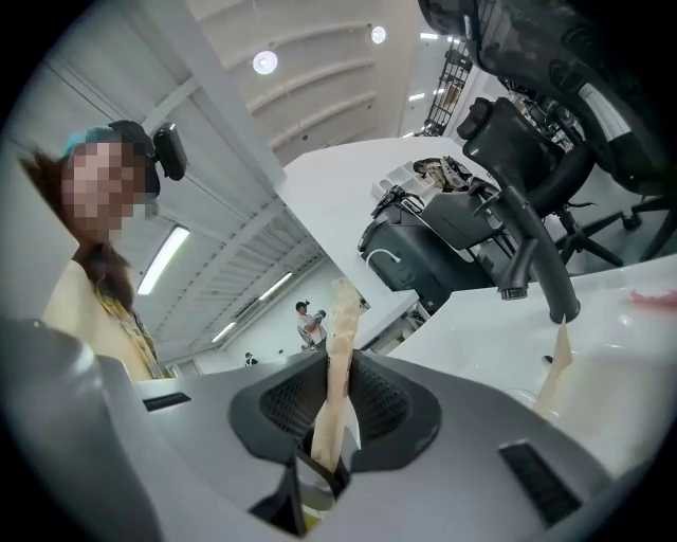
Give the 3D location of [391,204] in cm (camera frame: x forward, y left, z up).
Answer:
(119.0, -41.3, 53.8)

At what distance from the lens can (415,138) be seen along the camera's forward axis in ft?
8.826

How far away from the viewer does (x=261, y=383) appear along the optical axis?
58mm

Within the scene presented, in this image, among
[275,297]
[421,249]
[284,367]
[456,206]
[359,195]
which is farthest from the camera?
[275,297]

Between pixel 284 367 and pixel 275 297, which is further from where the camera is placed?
pixel 275 297

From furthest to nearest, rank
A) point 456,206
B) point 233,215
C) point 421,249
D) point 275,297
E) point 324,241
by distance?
point 275,297 → point 233,215 → point 324,241 → point 421,249 → point 456,206

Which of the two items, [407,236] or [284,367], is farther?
[407,236]

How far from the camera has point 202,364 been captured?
3579 mm

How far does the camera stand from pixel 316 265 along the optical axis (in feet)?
15.672

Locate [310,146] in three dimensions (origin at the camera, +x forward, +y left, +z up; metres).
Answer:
(4.529, 1.005, 4.231)

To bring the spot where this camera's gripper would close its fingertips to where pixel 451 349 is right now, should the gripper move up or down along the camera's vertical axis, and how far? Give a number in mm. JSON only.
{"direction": "down", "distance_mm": 104}

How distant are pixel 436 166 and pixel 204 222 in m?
3.045

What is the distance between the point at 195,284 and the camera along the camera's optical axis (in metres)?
2.240

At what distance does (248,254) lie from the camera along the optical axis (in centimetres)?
286.2

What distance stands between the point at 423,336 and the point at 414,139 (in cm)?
404.7

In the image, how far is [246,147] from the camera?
1.154 meters

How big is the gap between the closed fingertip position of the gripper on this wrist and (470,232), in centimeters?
111.3

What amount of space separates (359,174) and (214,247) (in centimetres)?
266.6

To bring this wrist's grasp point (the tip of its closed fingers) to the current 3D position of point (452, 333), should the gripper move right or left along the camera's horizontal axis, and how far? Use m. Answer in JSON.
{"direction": "right", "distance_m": 0.258}

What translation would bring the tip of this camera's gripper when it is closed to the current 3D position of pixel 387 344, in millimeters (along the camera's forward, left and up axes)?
(737, -276, -360)

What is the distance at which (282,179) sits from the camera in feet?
5.873

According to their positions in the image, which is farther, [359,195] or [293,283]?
[293,283]

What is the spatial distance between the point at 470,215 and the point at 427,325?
74.3cm

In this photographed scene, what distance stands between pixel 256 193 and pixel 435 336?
2482 mm

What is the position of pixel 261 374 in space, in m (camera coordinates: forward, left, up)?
(0.065, 0.038, -0.049)

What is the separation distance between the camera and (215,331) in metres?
3.961

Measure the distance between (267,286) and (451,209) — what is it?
4.527 m
